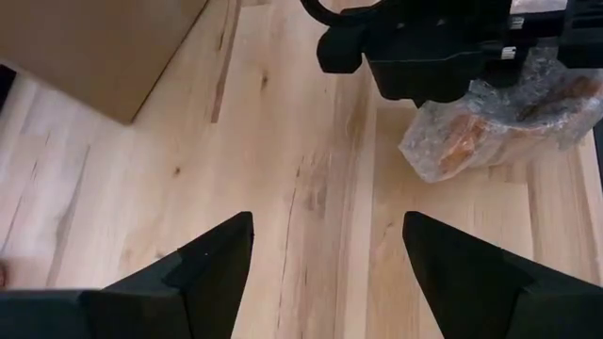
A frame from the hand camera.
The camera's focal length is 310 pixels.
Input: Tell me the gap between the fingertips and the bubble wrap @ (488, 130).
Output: That's about 14.9 centimetres.
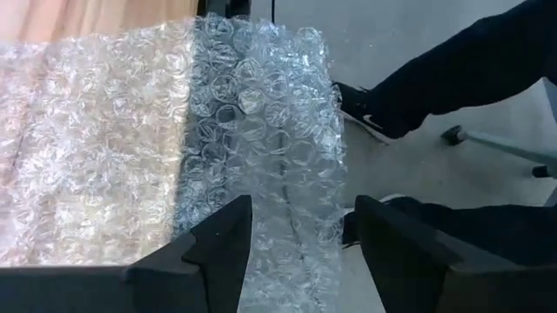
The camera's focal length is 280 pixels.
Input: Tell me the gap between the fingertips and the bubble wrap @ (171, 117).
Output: That's about 8.1 centimetres.
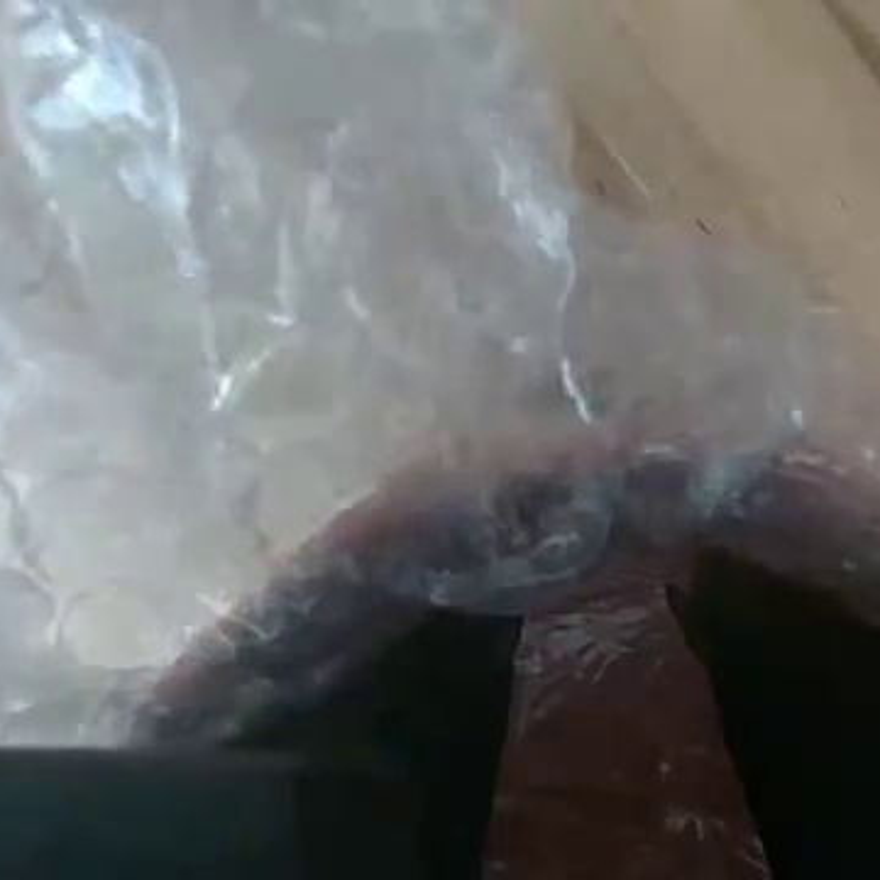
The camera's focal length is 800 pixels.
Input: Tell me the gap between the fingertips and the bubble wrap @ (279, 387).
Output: That's about 8.5 centimetres.
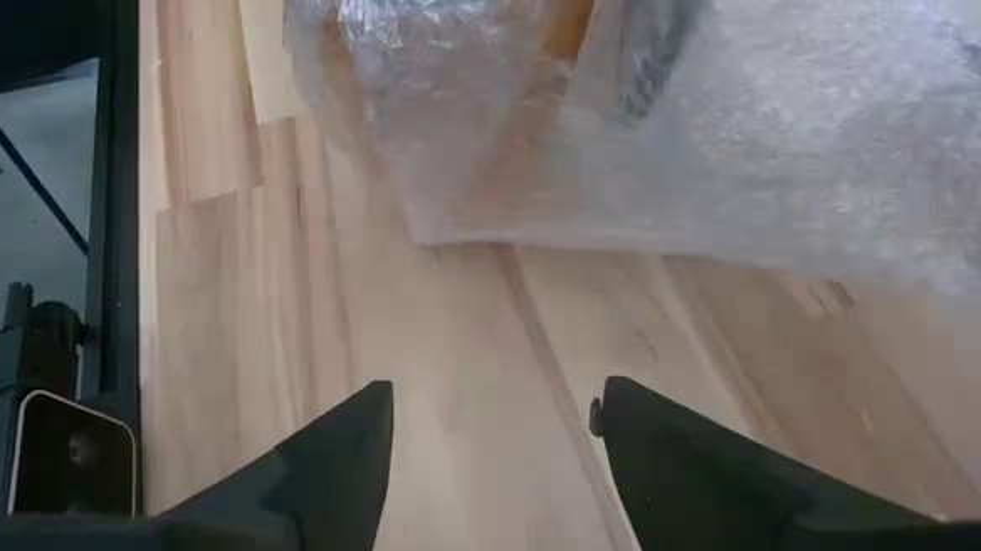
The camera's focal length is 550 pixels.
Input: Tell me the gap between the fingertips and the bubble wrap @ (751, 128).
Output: That's about 18.7 centimetres.
